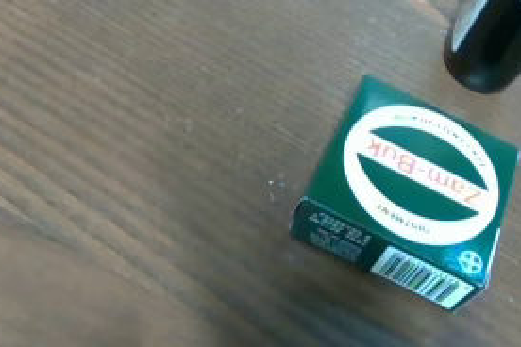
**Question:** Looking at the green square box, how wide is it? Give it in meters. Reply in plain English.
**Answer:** About 0.063 meters.

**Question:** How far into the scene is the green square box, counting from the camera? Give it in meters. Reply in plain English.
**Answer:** The green square box sits about 0.198 meters away.

